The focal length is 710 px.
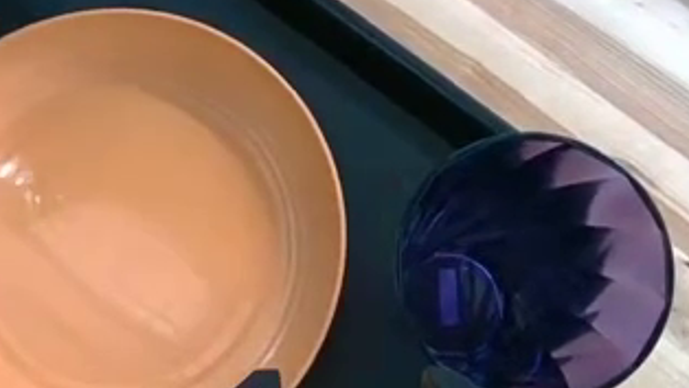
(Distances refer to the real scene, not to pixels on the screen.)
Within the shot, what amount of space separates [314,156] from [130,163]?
0.11 meters

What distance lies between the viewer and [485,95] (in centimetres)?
41.9

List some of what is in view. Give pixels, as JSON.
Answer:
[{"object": "cup", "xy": [534, 296]}]

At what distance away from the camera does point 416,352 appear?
384mm

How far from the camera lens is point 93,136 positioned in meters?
0.40

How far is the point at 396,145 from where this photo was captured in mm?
409

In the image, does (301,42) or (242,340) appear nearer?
(242,340)

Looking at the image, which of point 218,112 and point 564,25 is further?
point 564,25

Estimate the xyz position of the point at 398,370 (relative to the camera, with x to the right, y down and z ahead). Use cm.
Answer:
(2.9, 9.6, 38.0)

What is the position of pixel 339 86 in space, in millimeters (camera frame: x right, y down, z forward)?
(-4, -60, 416)

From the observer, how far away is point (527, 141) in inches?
9.66

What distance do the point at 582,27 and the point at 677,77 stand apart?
6.0 centimetres

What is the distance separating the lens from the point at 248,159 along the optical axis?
0.40 meters

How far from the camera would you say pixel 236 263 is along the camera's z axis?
0.39m

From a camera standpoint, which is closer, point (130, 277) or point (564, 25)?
point (130, 277)

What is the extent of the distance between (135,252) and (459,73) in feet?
0.69

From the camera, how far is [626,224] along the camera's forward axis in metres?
0.25

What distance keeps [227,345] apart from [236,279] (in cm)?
3.6
